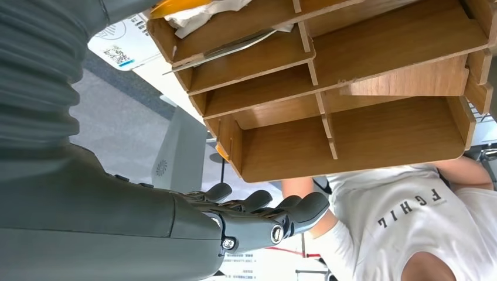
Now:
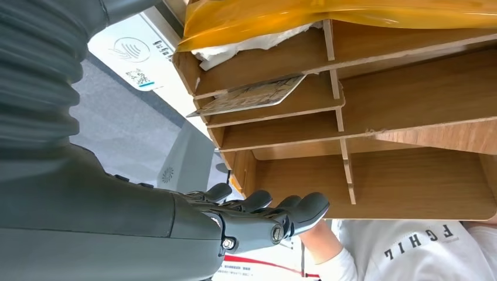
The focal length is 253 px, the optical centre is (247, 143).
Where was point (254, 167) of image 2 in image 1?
[240, 136]
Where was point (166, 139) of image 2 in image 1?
[157, 133]
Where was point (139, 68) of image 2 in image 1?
[116, 46]
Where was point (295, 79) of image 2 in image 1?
[266, 35]
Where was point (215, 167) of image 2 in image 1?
[209, 158]
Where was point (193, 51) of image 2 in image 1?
[166, 17]
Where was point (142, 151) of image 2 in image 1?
[133, 148]
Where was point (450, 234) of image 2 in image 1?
[439, 197]
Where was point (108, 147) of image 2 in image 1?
[99, 147]
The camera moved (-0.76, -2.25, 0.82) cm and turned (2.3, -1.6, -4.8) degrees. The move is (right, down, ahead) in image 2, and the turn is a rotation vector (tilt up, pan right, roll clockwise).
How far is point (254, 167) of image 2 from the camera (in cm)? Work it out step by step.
In image 1: (240, 136)
Lens distortion: small
Corrected for the turn = (240, 136) rotated by (-2.3, 1.6, 4.8) degrees = (247, 146)
Shift in y = 146 − 167 = -21 px
Pixels from centre = 146 − 143 = 3 px
Depth = (focal length × move down − pixels from centre × move ahead) / shift = (253 × (-2.25) − 3 × 0.82) / (-21) = (-569.25 − 2.46) / (-21) = -571.71 / (-21) = 27.2 cm
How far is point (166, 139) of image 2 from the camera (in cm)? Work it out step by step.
In image 1: (157, 133)
Lens distortion: small
Corrected for the turn = (157, 133) rotated by (-2.3, 1.6, 4.8) degrees = (166, 136)
Shift in y = 136 − 139 = -3 px, too small to triangulate
Depth ≈ 219.2 cm
